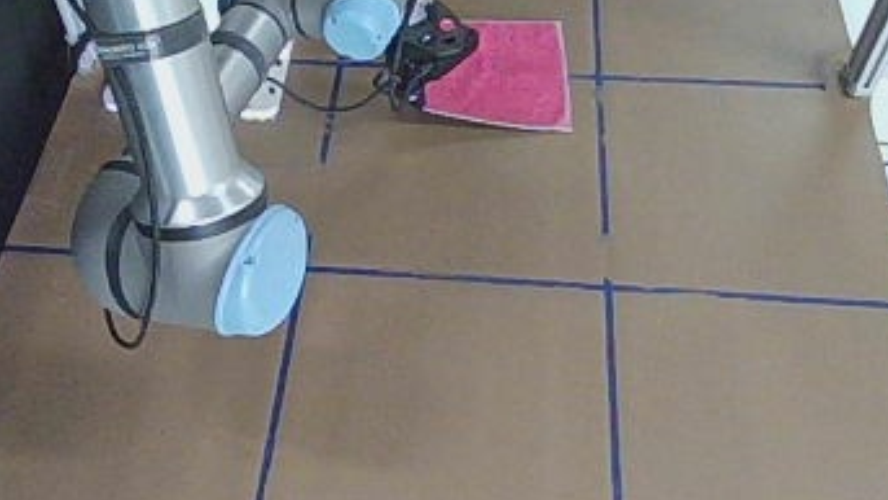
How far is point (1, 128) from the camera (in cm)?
144.2
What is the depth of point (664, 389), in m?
1.149
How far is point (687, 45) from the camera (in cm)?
150.7
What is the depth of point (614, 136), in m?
1.394
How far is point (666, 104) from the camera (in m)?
1.436
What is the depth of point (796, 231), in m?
1.286
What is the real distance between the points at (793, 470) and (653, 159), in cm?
49.1
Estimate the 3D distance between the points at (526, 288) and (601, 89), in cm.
39.8
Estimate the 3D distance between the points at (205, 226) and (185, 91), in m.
0.109
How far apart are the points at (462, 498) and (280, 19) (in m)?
0.579
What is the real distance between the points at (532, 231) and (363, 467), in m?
0.408
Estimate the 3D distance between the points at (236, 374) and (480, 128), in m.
0.520
